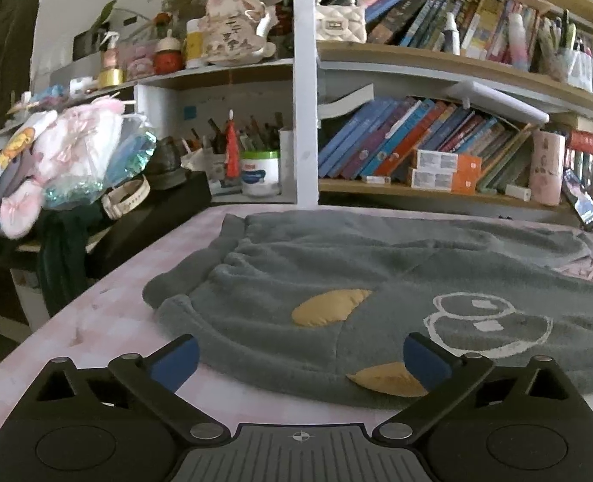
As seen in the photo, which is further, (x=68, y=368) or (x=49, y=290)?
(x=49, y=290)

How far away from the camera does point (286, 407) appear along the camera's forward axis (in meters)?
0.164

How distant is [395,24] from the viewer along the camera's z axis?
552mm

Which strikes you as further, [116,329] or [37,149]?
[37,149]

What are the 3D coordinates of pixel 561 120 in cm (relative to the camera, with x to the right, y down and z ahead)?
(70.5, -33.7, 60.0)

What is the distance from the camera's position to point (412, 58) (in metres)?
0.554

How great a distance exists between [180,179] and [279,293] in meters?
0.401

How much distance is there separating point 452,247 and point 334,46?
0.455 m

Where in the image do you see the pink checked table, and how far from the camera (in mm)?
(99, 319), 243 mm

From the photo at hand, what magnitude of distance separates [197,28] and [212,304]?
0.639m

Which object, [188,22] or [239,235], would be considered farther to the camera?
[188,22]

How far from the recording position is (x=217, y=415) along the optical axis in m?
0.157

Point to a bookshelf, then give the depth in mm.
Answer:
(431,151), 588 mm

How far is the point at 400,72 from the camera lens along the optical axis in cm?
63.0

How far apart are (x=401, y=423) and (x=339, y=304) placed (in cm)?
18.7

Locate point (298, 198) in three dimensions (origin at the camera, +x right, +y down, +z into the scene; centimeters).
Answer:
(0.3, -8.2, 62.5)

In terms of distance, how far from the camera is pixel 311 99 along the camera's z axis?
0.560m

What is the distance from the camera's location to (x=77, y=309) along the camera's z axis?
10.06 inches

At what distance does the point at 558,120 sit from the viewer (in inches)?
24.17
